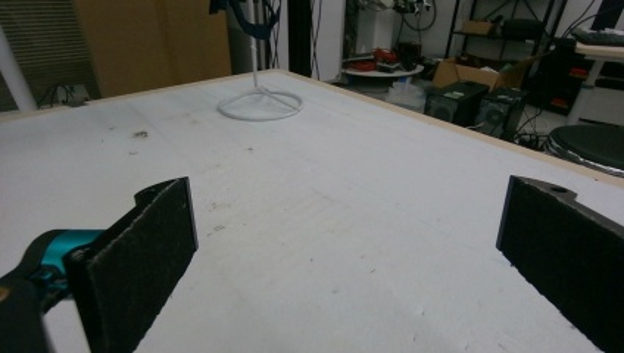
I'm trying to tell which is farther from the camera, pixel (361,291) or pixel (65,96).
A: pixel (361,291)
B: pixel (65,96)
B: pixel (65,96)
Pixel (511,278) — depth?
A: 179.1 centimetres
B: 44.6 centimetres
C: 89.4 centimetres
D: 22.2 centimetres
D: 22.2 centimetres
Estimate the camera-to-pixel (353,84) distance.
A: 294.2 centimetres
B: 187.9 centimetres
A: 294.2 centimetres
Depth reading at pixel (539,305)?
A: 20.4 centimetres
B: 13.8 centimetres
A: 20.4 centimetres
